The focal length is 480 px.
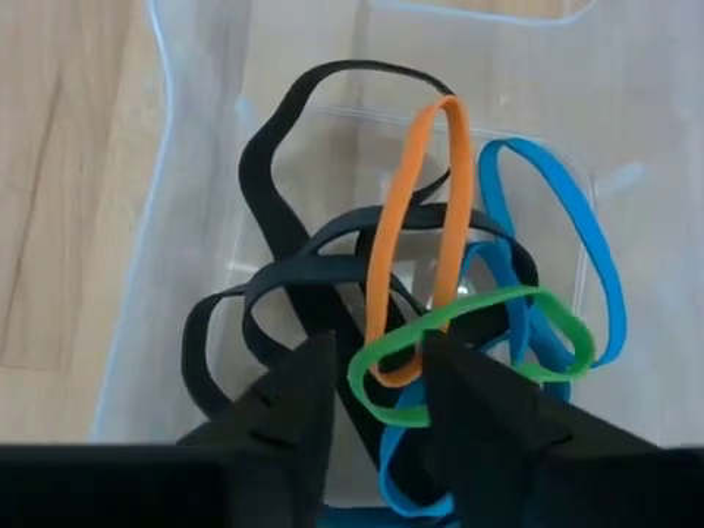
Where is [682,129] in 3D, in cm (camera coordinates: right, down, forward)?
(11.6, -4.7, 17.2)

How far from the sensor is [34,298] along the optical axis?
16.4 cm

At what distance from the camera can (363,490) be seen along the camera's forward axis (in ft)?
0.496

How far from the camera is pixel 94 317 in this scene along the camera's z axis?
16.3cm

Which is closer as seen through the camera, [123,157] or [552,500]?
[552,500]

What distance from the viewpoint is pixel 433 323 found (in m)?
0.120

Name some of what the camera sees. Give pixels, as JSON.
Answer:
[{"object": "green band", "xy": [475, 341]}]

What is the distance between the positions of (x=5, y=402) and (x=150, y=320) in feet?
0.191

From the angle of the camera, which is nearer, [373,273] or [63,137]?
[373,273]

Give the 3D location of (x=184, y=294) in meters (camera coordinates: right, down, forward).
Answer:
(-0.059, 0.011, 0.164)

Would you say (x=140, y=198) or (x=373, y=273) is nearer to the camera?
(x=373, y=273)

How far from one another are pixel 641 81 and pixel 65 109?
0.213 m

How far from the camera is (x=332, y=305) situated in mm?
149

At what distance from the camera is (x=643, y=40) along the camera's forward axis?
0.177m

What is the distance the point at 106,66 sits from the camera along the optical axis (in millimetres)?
178

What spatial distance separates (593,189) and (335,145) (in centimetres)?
9.2

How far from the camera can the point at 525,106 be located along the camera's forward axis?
0.174 m

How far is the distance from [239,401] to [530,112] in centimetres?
15.1
